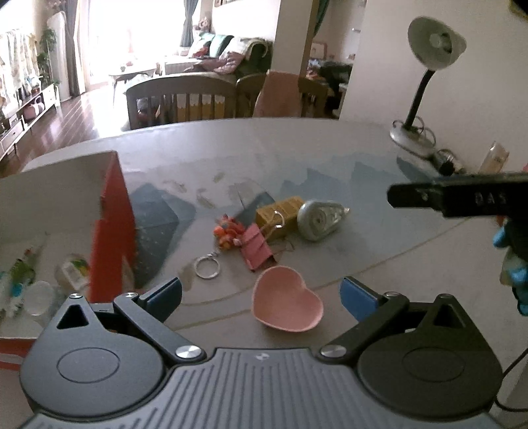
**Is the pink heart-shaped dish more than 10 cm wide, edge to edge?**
No

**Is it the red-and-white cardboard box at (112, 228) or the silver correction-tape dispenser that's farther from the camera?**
The silver correction-tape dispenser

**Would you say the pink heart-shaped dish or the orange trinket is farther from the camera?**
The orange trinket

